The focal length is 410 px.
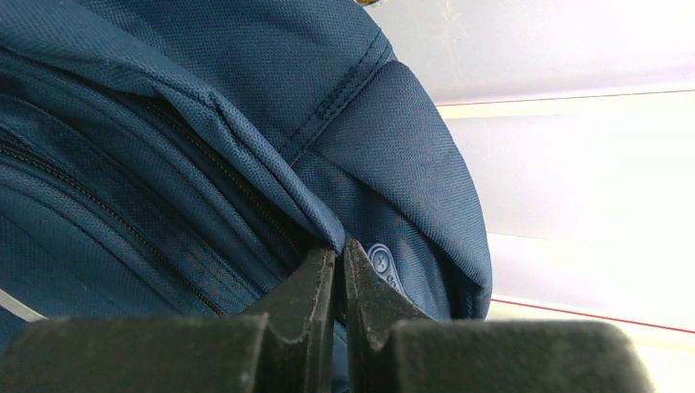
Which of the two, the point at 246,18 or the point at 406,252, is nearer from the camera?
the point at 246,18

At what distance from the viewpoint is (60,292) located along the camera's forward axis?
0.431 feet

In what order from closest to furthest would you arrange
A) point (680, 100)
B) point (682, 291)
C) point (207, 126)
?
point (207, 126)
point (680, 100)
point (682, 291)

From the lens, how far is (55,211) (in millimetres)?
118

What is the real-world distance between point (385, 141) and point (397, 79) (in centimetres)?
2.7

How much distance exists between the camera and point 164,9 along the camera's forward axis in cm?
13.0

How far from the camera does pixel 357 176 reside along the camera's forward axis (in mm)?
155

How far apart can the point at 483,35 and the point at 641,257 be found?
619 millimetres

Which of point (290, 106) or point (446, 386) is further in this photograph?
point (290, 106)

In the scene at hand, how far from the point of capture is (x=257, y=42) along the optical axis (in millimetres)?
142

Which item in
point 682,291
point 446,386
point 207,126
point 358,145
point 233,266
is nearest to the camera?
point 446,386

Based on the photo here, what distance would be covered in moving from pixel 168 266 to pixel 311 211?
1.99 inches

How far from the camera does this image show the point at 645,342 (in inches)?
32.05

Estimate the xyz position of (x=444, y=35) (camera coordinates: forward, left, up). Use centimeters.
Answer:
(64.2, -15.1, 25.1)

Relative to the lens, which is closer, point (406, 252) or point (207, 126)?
point (207, 126)

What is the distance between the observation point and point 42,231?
0.121m

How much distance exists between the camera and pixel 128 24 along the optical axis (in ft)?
0.416

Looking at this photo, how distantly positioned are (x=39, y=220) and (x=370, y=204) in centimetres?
10.7

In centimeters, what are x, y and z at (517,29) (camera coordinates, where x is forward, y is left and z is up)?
(59.4, -24.6, 24.1)

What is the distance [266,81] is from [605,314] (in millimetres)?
1013

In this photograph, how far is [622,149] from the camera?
27.06 inches

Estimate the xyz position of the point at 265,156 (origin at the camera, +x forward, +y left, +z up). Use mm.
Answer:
(116, 23, 11)

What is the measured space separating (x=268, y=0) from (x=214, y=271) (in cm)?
9.2
